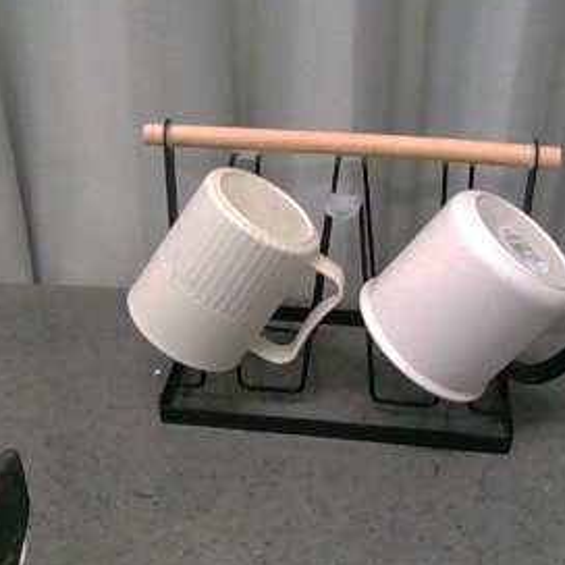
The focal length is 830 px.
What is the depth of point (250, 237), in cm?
44.3
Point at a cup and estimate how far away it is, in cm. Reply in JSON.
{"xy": [244, 239], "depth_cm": 44.4}
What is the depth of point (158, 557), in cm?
44.4
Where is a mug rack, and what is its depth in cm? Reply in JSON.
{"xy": [339, 391], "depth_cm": 56.4}
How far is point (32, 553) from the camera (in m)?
0.445
